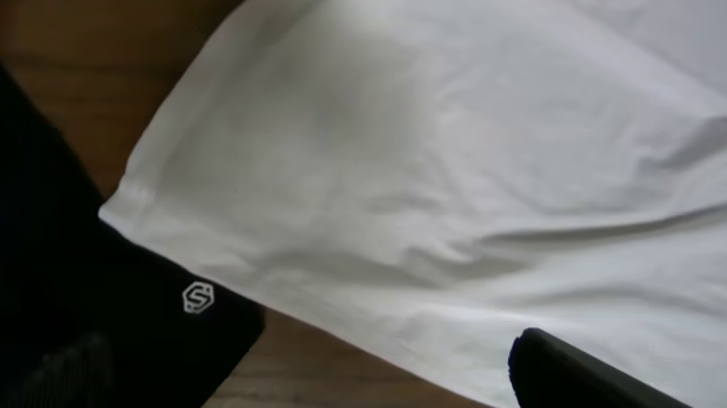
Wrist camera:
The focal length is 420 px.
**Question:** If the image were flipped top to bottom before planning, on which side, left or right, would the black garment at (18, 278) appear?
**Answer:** left

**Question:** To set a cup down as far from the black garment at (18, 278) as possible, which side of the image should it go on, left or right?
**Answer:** right

